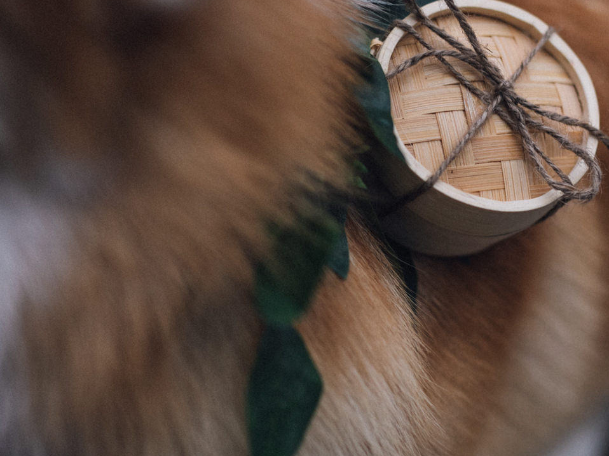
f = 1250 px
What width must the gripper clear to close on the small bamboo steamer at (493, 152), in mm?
I'd put it at 72 mm.

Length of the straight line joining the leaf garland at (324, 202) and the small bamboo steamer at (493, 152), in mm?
My estimate is 70 mm.

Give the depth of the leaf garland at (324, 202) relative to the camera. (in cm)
About 39.4 cm.

